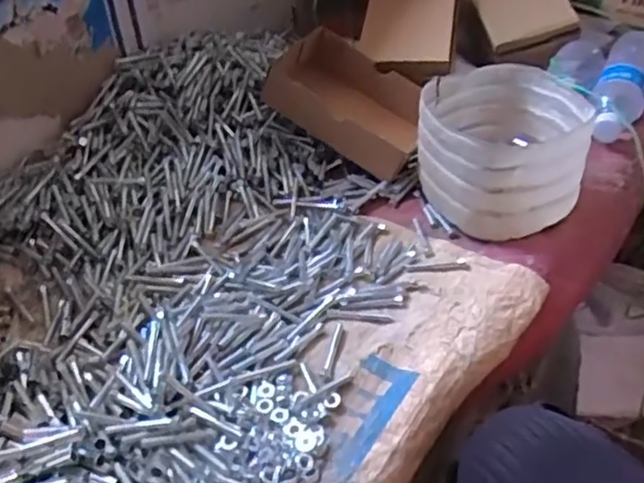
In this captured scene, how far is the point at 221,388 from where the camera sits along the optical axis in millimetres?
521

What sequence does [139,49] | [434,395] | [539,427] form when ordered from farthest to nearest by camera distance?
[139,49]
[434,395]
[539,427]

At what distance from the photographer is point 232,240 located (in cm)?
68.7

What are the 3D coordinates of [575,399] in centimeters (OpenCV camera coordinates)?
(34.1, 21.2, 87.4)

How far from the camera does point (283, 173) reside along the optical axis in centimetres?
76.4

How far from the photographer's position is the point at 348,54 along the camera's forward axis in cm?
81.6

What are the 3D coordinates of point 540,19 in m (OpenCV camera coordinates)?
(0.351, -0.357, 1.024)

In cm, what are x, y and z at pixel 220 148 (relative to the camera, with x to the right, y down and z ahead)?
(-12.3, -11.2, 77.1)

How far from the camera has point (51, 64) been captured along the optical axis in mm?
743

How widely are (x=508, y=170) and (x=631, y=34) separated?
522 millimetres

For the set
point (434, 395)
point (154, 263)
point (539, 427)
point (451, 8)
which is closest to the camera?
point (539, 427)

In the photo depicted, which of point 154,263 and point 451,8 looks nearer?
point 154,263

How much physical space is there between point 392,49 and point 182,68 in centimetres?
37.9

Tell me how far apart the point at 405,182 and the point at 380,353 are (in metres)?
0.256

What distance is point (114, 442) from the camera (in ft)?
1.583

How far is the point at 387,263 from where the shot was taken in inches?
25.13

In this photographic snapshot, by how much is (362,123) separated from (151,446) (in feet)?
1.412

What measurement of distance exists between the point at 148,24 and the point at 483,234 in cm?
51.1

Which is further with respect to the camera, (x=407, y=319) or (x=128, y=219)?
(x=128, y=219)

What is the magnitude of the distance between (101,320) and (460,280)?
343 millimetres

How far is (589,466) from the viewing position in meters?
0.437

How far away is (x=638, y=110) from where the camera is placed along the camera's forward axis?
2.634 feet

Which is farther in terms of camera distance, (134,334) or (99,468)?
(134,334)
